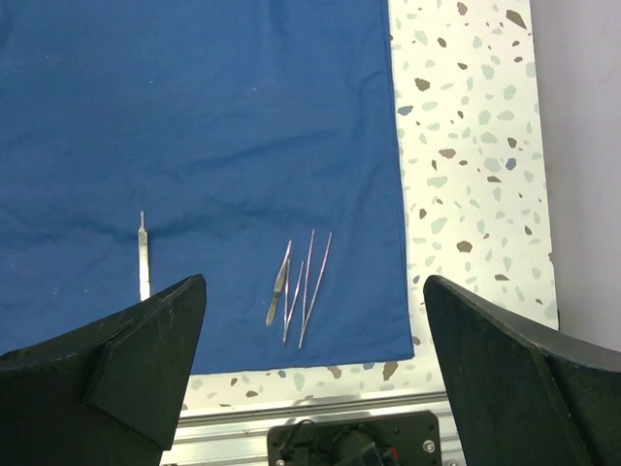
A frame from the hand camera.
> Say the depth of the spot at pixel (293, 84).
44.3 cm
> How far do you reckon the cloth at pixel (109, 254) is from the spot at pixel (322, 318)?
25.1 cm
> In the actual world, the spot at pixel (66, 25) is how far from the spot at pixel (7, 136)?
14.2 cm
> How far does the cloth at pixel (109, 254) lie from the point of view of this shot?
42.6 cm
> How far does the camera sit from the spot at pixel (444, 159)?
45.7 cm
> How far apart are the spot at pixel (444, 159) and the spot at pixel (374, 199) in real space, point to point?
10.1 cm
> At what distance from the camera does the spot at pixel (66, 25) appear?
43.0 cm
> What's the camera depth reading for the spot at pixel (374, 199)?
44.4 cm
